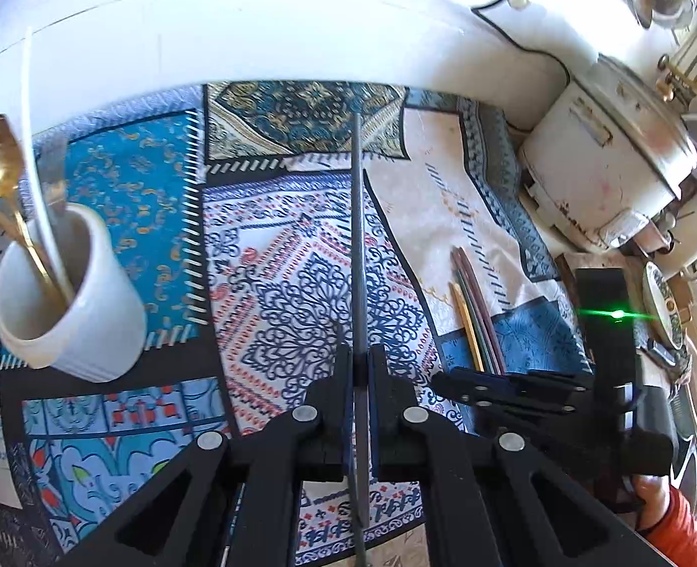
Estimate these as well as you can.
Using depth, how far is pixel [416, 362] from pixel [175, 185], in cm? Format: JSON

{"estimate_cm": 27.0}

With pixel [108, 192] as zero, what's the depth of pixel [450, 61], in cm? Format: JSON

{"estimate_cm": 7.7}

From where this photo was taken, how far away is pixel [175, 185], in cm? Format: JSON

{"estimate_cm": 25.0}

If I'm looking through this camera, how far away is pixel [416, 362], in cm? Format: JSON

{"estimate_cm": 23.6}

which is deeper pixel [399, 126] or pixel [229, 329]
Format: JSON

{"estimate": "pixel [399, 126]"}

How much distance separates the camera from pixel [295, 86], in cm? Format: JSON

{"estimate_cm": 28.2}

